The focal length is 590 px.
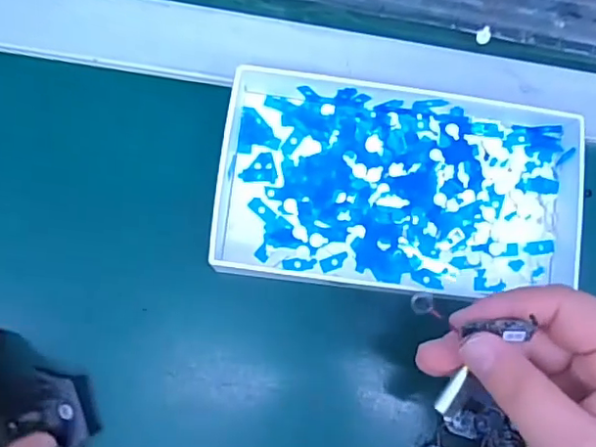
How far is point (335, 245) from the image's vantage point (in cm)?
29.7

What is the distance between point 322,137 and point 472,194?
83 mm

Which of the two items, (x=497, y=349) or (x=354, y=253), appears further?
(x=354, y=253)

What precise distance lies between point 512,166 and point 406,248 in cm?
7.1

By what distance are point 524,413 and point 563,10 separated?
21.4 cm

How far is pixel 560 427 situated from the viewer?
0.19 metres

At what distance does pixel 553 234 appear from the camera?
0.30 meters

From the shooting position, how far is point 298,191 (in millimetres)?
303

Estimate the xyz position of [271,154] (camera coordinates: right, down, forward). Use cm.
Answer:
(-1.3, -3.5, 30.7)

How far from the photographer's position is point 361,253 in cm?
29.6

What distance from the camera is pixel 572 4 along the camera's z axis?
299 mm

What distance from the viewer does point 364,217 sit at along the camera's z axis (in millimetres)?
299

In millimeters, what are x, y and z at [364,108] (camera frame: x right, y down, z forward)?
(35, -60, 310)

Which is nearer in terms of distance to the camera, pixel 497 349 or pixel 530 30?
pixel 497 349

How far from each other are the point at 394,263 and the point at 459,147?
0.233ft

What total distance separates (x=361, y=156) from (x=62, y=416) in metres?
0.19

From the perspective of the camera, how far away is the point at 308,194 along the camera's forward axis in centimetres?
30.2

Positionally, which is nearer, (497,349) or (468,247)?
(497,349)

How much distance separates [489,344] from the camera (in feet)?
0.68

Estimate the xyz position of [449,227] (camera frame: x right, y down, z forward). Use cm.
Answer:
(7.8, 0.2, 29.8)

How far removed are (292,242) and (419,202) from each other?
68 millimetres
